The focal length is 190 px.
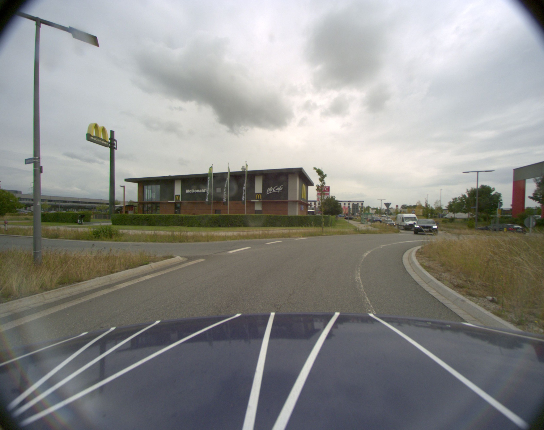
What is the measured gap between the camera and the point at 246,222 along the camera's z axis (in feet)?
78.0

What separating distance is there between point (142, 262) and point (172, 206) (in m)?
40.3

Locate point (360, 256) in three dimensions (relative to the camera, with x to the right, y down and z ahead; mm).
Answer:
(3539, 1611, 7771)

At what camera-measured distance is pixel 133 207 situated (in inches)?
1867

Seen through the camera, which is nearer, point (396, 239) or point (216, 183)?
point (396, 239)

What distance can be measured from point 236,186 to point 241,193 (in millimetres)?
1706

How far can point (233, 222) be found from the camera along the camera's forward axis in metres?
23.3

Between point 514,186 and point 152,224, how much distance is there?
6880cm

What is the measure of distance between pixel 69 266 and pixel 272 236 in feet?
34.2

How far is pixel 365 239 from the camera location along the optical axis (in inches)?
546

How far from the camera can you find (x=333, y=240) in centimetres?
1310

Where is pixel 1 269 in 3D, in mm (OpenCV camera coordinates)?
(-7737, 1480, 5443)

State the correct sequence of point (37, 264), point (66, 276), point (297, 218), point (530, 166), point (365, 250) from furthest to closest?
point (530, 166)
point (297, 218)
point (365, 250)
point (37, 264)
point (66, 276)

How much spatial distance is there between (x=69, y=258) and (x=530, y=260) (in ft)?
45.7

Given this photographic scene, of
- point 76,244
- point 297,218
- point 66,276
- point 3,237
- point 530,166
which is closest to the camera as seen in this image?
point 66,276

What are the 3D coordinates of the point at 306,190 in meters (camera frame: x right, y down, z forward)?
(7.52, -5.88, 42.72)

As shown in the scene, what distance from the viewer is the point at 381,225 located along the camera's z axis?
32.5 metres

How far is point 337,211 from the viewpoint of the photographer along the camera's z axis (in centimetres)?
4711

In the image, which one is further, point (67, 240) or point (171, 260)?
point (67, 240)

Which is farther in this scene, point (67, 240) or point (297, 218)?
point (297, 218)

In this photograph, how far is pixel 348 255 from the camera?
7993mm

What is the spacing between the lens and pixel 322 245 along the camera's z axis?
34.8 feet

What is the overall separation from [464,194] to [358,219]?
75.3ft
